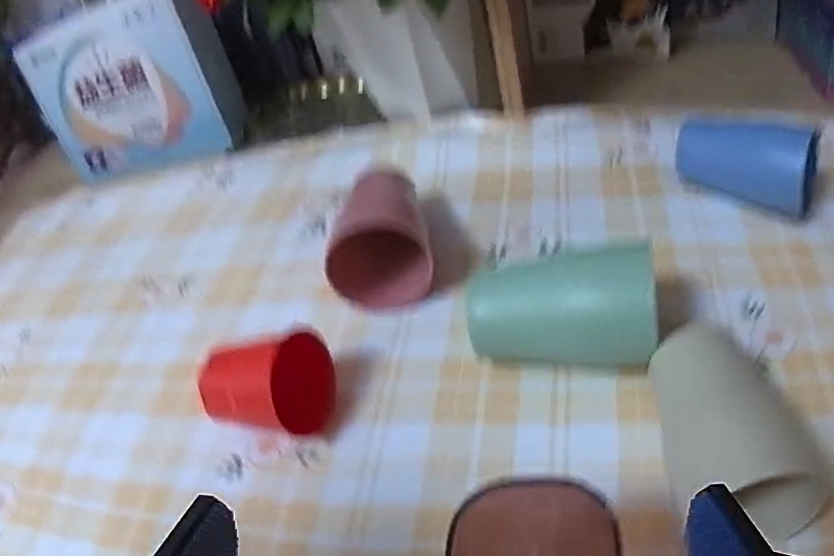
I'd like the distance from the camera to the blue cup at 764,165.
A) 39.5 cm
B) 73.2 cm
A

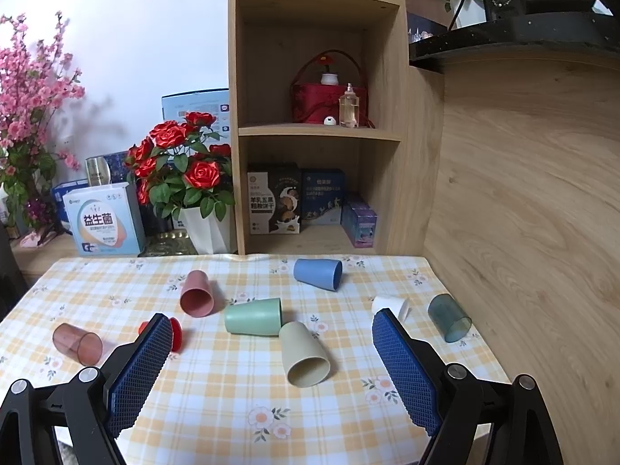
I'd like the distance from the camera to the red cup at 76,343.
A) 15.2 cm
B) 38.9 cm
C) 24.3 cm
B

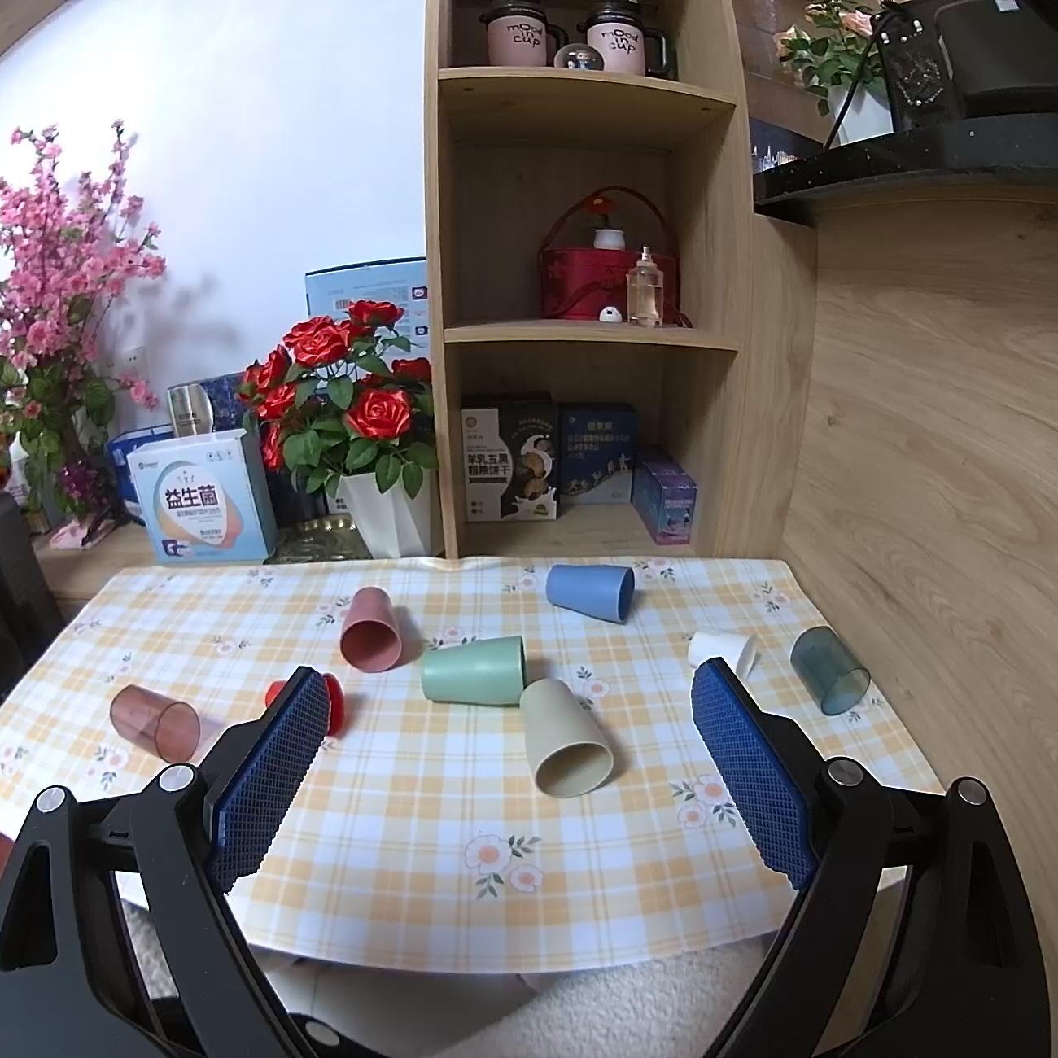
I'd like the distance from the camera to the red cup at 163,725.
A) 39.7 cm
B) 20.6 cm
A

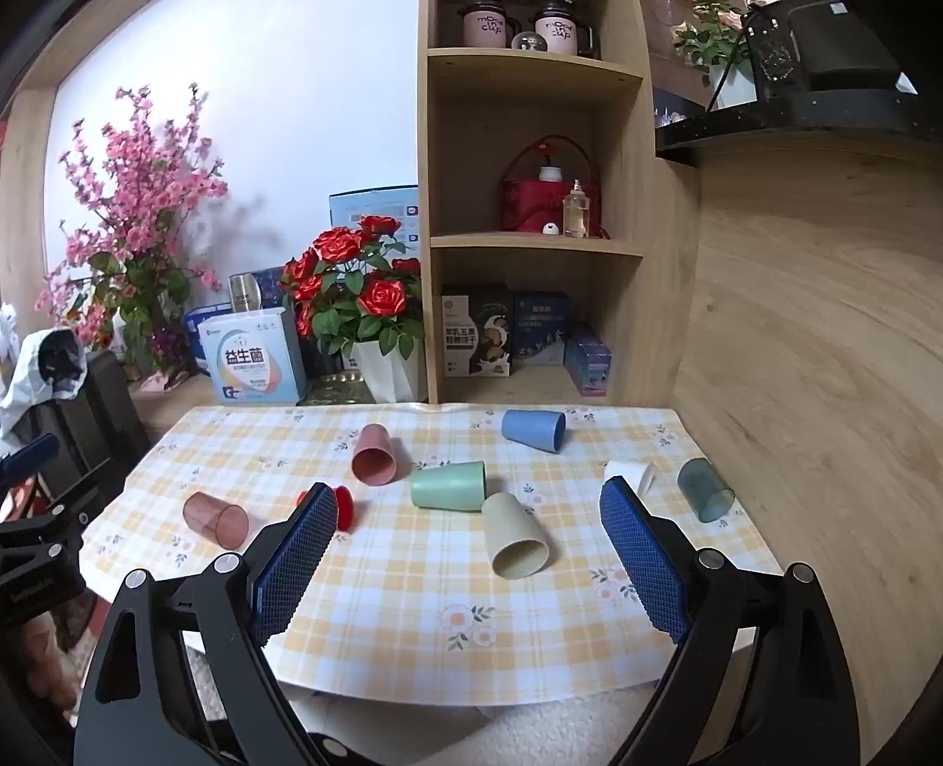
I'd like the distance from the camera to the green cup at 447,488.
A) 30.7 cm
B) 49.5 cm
B

